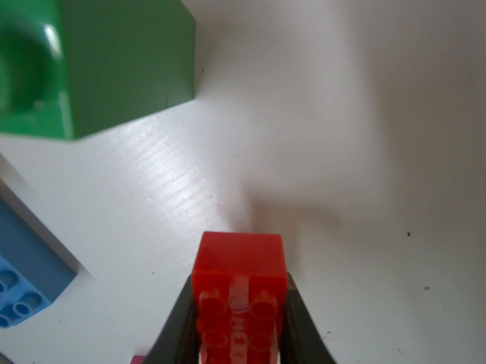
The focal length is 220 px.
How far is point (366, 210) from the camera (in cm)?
12.2
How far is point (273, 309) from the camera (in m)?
0.07
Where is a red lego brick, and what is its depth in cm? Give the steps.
Location: (240, 269)
Edges: (194, 297), (285, 297)
Apparent size = 285 − 194 = 91 px
True size ≈ 3.1 cm
Depth = focal length × true size / apparent size = 220 × 3.1 / 91 = 7.5 cm
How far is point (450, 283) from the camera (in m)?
0.14
